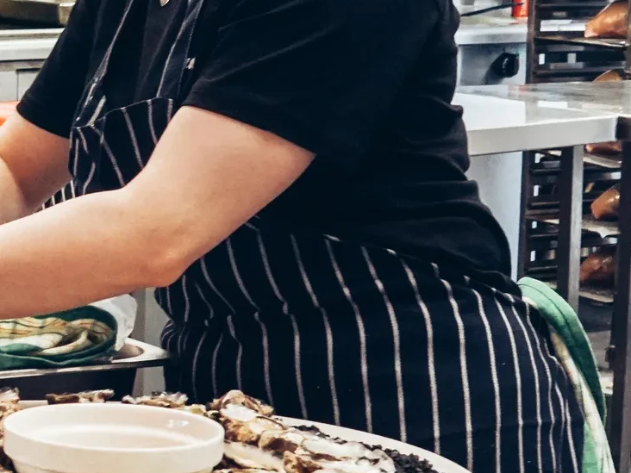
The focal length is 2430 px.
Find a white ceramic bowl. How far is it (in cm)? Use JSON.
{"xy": [109, 448], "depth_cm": 176.0}
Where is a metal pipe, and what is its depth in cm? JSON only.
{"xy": [627, 306], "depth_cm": 405.4}
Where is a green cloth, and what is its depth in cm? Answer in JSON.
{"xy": [52, 339], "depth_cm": 212.7}
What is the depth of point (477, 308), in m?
2.20
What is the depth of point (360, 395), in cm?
215.3
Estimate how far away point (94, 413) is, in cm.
185.6
